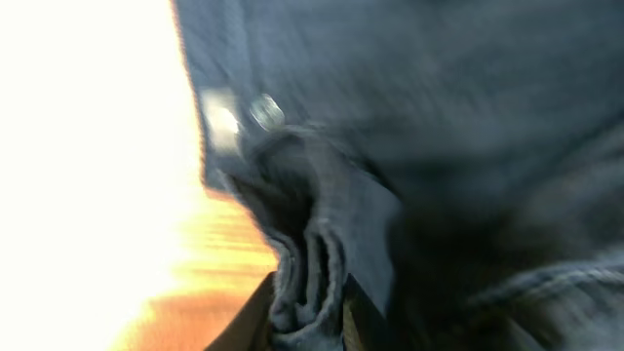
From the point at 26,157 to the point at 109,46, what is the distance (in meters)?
0.090

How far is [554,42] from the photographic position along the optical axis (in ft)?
0.774

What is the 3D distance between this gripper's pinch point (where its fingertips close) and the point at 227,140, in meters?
0.152

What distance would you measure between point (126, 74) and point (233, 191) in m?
0.103

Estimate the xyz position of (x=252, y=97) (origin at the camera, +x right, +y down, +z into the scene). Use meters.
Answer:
(-0.042, -0.055, 0.221)

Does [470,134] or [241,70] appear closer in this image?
[241,70]

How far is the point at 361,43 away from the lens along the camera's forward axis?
0.225 metres

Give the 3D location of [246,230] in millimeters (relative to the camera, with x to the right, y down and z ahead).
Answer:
(-50, 41, 240)

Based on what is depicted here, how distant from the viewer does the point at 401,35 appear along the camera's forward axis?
0.227 m

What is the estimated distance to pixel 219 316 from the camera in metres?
0.251

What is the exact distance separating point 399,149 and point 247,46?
5.21 inches

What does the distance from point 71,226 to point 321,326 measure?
0.228m

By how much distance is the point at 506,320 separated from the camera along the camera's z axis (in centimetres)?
25.1

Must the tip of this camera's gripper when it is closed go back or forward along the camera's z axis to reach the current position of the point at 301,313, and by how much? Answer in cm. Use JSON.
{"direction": "back", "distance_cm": 2.7}

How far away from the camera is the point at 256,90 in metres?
0.220

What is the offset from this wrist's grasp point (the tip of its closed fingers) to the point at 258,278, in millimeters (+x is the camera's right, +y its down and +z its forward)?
(-41, 47, 155)

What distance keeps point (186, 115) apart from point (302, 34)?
0.319 feet

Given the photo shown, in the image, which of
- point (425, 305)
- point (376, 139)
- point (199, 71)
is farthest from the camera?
point (425, 305)

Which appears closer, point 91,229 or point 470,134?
point 91,229

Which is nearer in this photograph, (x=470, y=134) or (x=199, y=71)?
(x=199, y=71)

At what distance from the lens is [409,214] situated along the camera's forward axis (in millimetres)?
253

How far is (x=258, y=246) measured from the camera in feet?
0.802

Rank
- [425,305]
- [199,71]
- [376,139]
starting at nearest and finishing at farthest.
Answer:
1. [199,71]
2. [376,139]
3. [425,305]

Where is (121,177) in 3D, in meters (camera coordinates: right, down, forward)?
(-0.131, 0.001, 0.216)

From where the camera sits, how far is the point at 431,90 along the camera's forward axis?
0.773 feet

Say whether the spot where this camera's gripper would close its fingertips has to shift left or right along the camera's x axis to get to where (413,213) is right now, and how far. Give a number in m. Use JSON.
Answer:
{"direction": "right", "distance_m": 0.082}

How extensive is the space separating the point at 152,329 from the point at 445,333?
0.768ft
